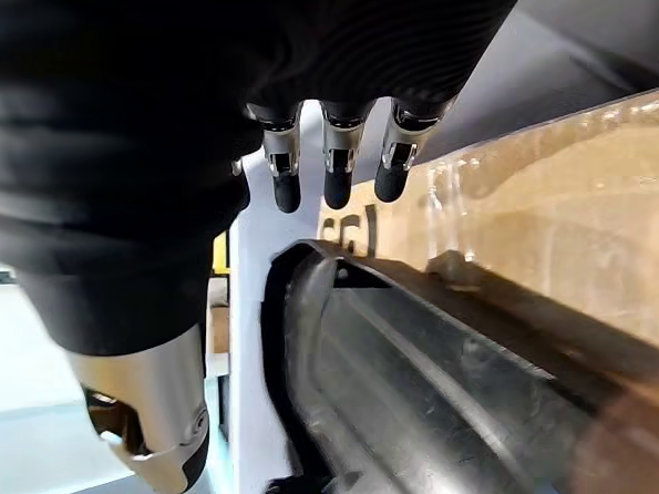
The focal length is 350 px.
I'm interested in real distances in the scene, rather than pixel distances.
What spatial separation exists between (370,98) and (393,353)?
0.122 meters

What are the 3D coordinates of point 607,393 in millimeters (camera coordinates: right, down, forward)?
(89, 47, 111)

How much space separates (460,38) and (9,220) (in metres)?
0.081

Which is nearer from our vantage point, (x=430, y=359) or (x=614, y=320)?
(x=614, y=320)

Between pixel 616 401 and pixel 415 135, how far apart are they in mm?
106

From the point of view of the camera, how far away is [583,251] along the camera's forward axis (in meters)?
0.113

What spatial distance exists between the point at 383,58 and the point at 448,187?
0.101m

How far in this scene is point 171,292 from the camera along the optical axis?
0.060 m

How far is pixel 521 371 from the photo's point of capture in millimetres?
117

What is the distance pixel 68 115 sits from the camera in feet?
0.132

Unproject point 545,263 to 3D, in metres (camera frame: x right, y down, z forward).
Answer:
(0.075, 0.006, 0.124)

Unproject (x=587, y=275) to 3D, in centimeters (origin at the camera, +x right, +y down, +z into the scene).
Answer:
(8.1, 0.9, 11.2)

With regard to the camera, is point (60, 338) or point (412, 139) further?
point (412, 139)

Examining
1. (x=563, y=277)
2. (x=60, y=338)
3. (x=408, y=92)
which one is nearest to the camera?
(x=60, y=338)

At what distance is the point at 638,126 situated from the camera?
100 mm

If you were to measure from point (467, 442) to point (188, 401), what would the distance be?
113mm

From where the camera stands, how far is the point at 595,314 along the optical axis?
0.110m

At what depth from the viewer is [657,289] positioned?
97 millimetres

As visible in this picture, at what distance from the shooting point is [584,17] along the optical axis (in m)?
0.110

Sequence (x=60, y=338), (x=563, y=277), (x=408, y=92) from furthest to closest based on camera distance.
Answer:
(x=563, y=277) → (x=408, y=92) → (x=60, y=338)

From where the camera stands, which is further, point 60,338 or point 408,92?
point 408,92

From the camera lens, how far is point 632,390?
11.1 centimetres

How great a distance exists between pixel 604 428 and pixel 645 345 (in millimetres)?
30
